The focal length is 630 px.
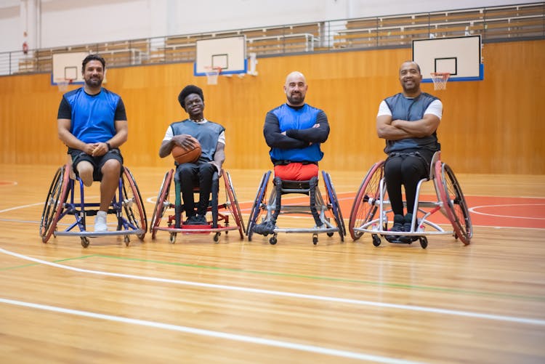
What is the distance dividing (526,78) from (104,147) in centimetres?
984

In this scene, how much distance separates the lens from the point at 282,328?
2.16 meters

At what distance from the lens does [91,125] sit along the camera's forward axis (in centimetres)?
425

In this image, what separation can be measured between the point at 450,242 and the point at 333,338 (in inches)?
95.1

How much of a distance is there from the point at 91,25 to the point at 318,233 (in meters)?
14.2

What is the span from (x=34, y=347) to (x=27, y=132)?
54.4 ft

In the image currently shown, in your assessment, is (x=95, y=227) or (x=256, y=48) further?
(x=256, y=48)

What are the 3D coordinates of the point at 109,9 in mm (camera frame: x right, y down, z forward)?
(-4346, -4608, 16719)

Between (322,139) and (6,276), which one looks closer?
(6,276)

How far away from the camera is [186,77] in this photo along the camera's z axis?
48.9ft

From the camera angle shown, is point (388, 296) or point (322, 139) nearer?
point (388, 296)

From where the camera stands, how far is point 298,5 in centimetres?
1438

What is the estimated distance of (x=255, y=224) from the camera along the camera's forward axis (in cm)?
431

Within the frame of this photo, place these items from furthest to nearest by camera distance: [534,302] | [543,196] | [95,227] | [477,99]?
[477,99] → [543,196] → [95,227] → [534,302]

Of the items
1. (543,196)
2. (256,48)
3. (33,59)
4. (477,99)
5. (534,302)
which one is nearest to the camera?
(534,302)

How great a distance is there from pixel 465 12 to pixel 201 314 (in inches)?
451

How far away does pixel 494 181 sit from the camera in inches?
404

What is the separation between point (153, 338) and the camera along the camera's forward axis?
2045 mm

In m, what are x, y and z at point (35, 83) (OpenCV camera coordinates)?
(-6.37, -2.66, 16.89)

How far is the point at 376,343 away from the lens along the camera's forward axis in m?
1.99

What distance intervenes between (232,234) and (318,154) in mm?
961

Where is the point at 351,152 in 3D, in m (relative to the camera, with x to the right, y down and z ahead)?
(1.67, -0.63, 13.29)

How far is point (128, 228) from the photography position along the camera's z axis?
4449 millimetres
